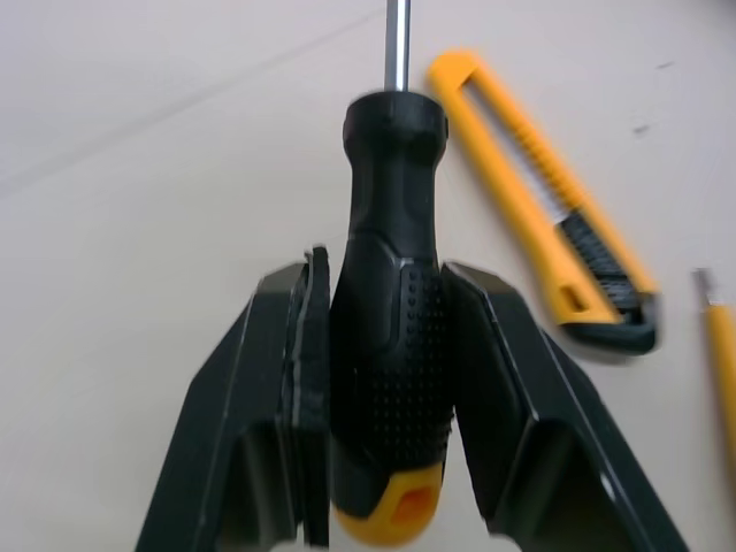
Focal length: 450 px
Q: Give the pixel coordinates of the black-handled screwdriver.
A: (389,335)
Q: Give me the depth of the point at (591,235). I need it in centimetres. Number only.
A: 16.4
